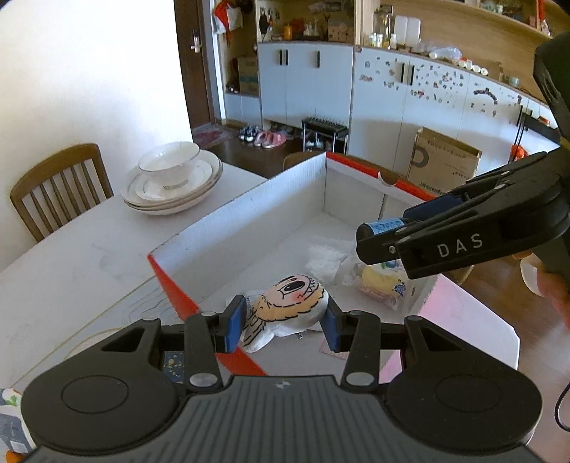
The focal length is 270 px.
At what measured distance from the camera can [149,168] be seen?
407mm

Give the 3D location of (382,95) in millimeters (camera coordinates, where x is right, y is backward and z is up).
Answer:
(678, -1559, 955)

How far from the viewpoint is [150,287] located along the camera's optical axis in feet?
1.067

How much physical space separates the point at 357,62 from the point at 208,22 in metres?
1.758

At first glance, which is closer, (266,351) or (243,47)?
(266,351)

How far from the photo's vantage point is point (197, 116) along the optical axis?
2.747m

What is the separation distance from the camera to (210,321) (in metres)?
0.095

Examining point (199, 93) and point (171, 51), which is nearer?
point (171, 51)

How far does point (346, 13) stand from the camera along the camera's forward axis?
1537 millimetres

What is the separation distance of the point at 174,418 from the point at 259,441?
0.019 meters

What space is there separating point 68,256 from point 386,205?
536 mm

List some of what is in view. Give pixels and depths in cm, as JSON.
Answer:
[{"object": "soft toy", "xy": [288, 303], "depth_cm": 12.1}, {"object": "yellow packet", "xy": [383, 281], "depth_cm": 28.1}, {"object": "box", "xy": [249, 210], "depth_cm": 30.3}]

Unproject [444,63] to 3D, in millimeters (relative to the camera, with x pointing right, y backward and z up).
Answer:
(983, -1146, 1044)

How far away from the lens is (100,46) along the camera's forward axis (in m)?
0.646

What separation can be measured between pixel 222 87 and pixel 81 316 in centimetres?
293.3

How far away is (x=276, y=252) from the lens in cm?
36.5

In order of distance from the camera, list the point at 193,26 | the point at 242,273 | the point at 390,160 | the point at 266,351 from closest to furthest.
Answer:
the point at 266,351
the point at 242,273
the point at 390,160
the point at 193,26

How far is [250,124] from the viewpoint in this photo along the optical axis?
2.658 metres
